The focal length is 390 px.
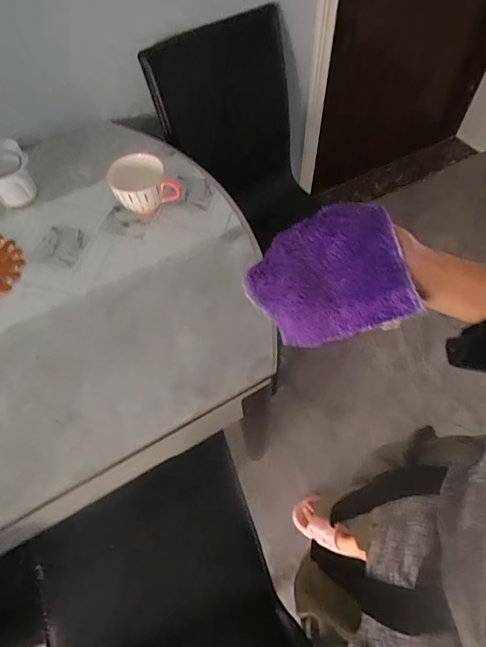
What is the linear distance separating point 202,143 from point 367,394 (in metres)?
0.965

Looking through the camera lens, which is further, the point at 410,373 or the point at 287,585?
the point at 410,373

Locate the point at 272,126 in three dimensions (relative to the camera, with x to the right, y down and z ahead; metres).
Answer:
(0.086, -0.577, 1.128)

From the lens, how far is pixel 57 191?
895 millimetres

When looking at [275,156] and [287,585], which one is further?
[275,156]

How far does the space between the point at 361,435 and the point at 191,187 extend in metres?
0.974

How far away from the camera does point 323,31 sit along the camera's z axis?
3.123 ft

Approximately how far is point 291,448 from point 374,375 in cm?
37.3

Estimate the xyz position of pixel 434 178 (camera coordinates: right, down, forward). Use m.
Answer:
(0.873, -0.664, 1.760)

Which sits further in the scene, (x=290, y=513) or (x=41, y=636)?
(x=290, y=513)

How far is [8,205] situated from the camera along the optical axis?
798mm

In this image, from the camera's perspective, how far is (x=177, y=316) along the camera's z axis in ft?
2.276

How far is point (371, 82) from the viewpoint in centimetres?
122.2

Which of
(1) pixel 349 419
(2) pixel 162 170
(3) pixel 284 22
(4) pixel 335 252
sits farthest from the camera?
(1) pixel 349 419

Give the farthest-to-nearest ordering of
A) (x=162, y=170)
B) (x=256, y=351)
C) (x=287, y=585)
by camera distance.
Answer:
(x=287, y=585) → (x=162, y=170) → (x=256, y=351)

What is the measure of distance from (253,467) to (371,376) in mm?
496

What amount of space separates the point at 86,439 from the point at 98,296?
0.824ft

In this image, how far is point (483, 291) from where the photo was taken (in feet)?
1.224

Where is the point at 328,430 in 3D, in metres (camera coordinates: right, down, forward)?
(0.285, 0.357, 1.315)

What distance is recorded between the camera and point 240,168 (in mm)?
1243

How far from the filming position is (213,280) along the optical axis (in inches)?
28.05

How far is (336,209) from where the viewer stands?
1.309 ft

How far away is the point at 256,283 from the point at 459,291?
200mm
